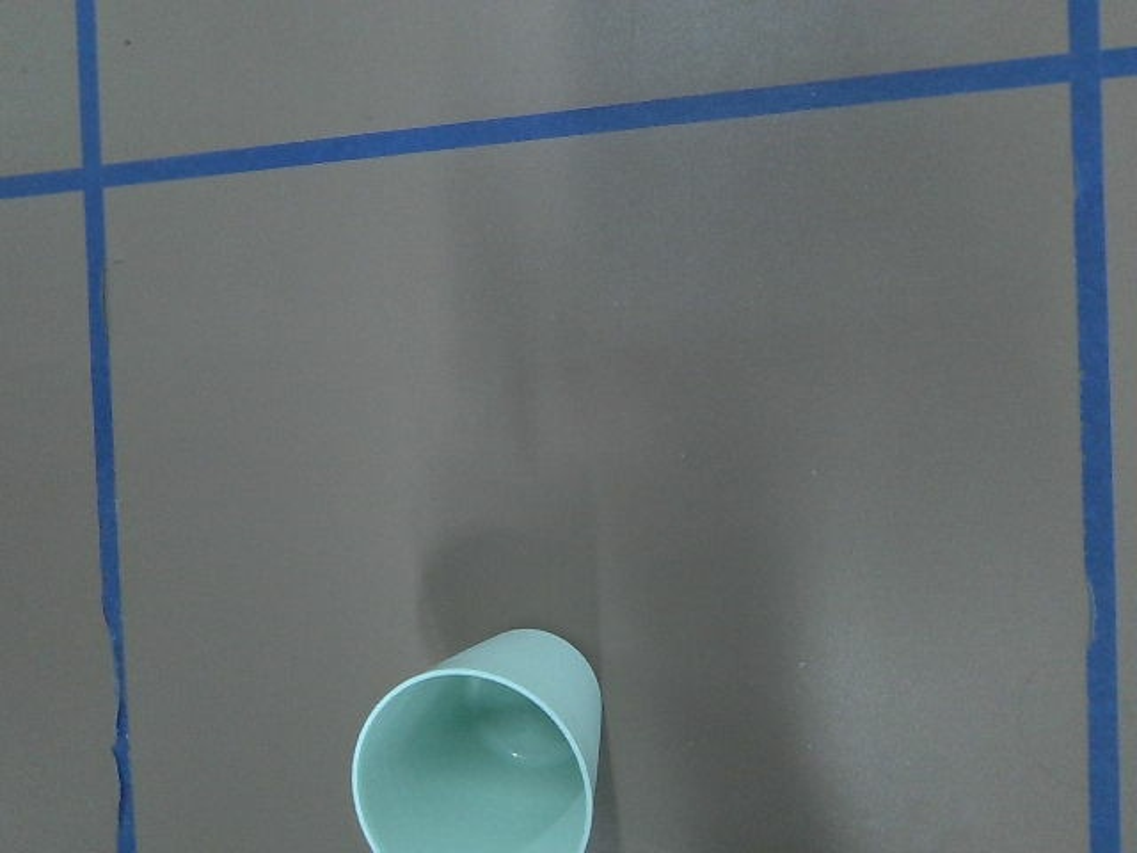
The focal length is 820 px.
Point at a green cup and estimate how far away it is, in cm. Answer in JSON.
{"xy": [475, 754], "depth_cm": 32.6}
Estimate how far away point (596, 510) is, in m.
0.33
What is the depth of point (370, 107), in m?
0.34
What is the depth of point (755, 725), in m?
0.32
